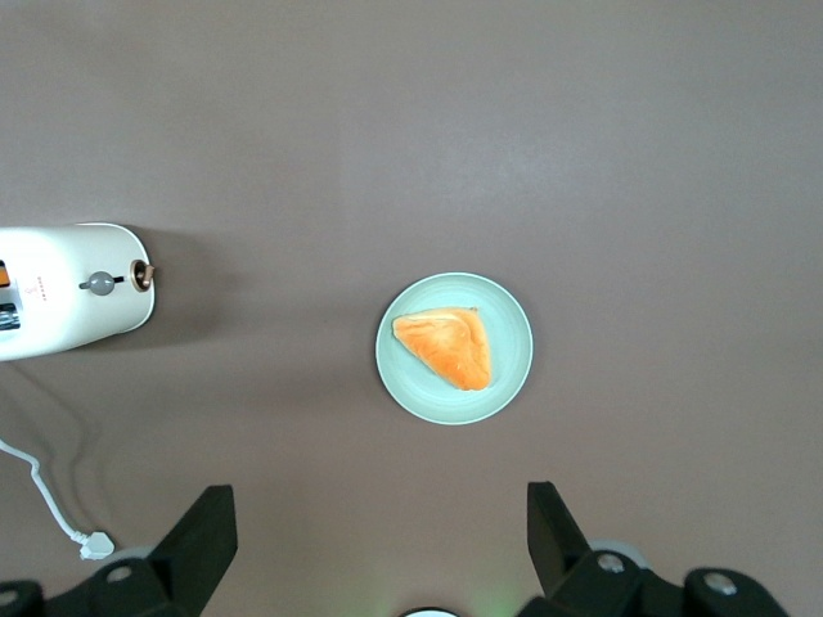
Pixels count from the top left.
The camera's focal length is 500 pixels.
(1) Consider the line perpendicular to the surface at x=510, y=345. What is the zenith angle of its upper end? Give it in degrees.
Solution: 6°
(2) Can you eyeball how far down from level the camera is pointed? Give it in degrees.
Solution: 81°
